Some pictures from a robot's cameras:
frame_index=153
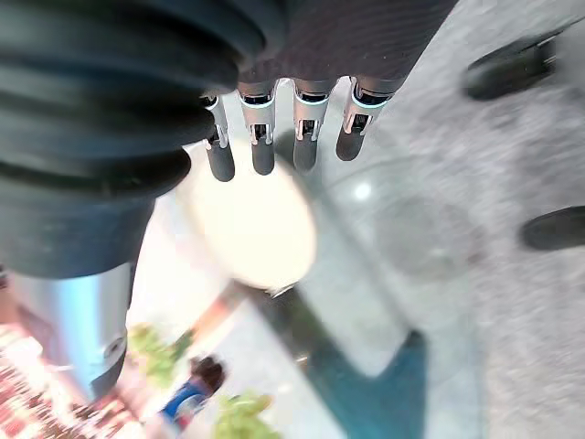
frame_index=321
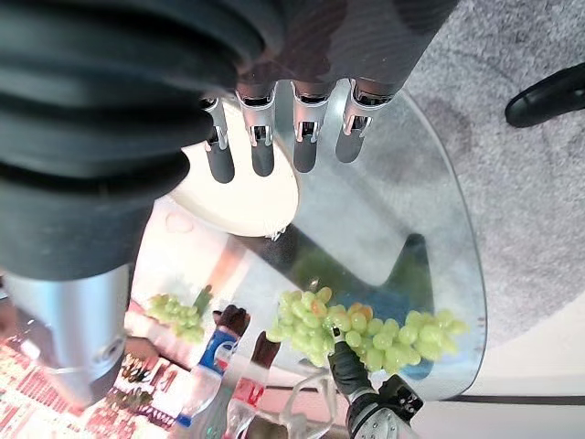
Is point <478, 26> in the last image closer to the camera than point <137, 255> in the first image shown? Nope
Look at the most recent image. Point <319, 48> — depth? Approx. 2.9 in
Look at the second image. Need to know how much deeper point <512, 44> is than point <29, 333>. Approx. 16.4 in
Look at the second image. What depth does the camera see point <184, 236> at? Approx. 20.7 in
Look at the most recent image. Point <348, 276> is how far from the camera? Approx. 16.5 in
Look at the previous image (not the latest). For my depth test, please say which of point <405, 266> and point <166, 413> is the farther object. Point <405, 266>
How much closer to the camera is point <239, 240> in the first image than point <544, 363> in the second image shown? 25.5 in
